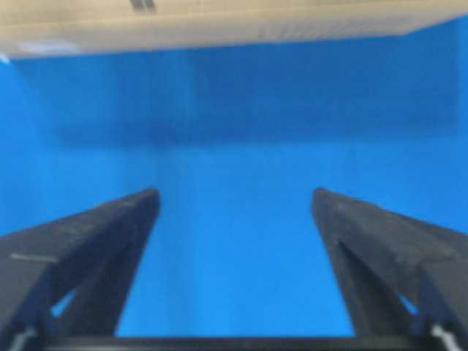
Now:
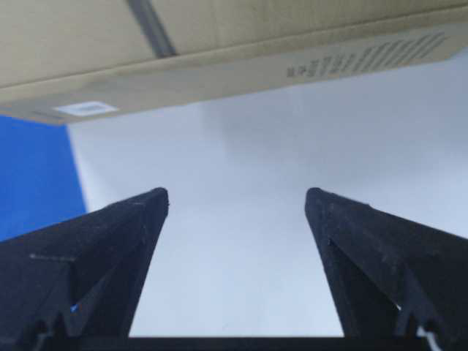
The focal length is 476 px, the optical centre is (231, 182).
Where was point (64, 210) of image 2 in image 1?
[433, 109]
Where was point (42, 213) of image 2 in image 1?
[404, 107]
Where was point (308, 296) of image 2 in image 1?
out of view
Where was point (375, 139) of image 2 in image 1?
out of view
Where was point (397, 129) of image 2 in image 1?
out of view
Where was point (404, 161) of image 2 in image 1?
out of view
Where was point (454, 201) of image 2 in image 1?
out of view
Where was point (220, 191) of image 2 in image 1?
out of view
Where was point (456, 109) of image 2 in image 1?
out of view
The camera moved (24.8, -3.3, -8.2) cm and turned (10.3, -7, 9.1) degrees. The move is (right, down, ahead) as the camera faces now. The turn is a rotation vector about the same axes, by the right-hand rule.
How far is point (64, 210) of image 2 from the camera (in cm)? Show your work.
In image 1: (433, 109)
Lens distortion: small
With the camera's turn undone = (433, 109) rotated by (-10.3, 7, -9.1) degrees = (493, 156)
Parallax in x = 493 − 64 = 429 px
Pixels from centre = 493 − 231 = 262 px
Depth = (focal length × move right − pixels from centre × move ahead) / parallax = (476 × 24.8 − 262 × (-8.2)) / 429 = (11804.8 − (-2148.4)) / 429 = 13953.2 / 429 = 32.5 cm
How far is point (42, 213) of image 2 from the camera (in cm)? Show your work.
In image 1: (404, 107)
Lens distortion: small
With the camera's turn undone = (404, 107) rotated by (-10.3, 7, -9.1) degrees = (461, 159)
Parallax in x = 461 − 42 = 419 px
Pixels from centre = 461 − 231 = 230 px
Depth = (focal length × move right − pixels from centre × move ahead) / parallax = (476 × 24.8 − 230 × (-8.2)) / 419 = (11804.8 − (-1886)) / 419 = 13690.8 / 419 = 32.7 cm
